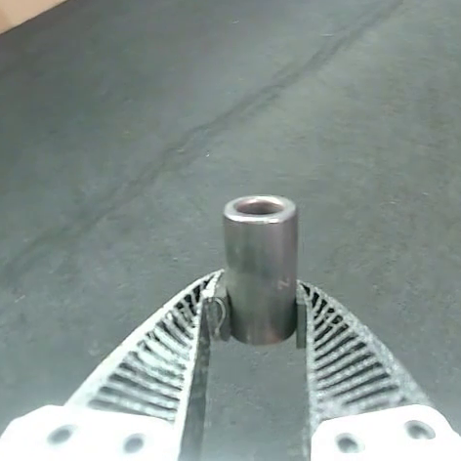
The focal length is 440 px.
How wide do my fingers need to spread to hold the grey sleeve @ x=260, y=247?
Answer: 1.9 cm
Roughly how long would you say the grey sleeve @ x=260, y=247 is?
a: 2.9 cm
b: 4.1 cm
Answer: b
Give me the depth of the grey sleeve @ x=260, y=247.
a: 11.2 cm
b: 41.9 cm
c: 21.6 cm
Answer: a
